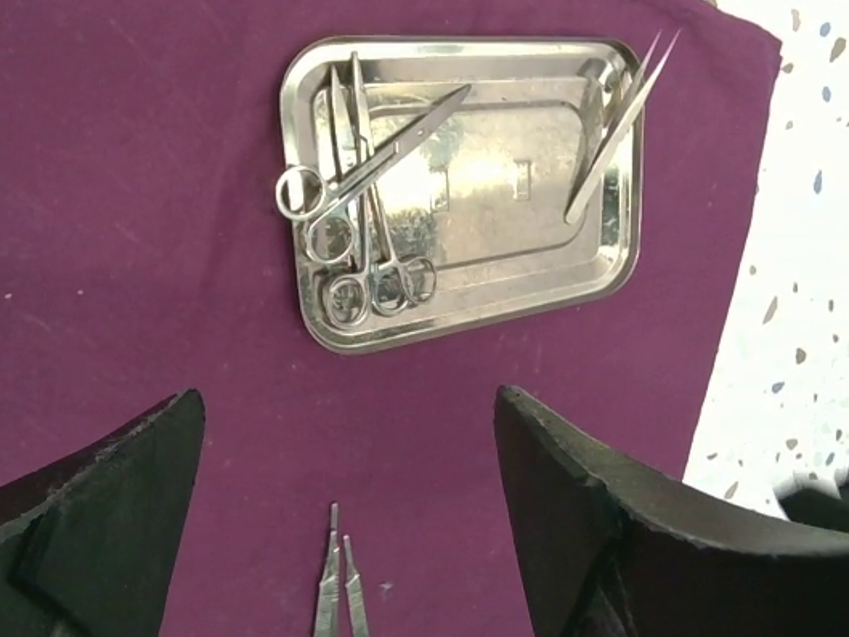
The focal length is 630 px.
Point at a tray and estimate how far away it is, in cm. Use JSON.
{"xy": [475, 202], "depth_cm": 37.4}
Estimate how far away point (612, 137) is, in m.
0.404
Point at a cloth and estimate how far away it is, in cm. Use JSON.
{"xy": [76, 255], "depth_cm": 28.1}
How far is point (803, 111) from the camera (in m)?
0.508
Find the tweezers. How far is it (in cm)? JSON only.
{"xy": [326, 623], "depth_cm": 38.1}
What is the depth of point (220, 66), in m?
0.294
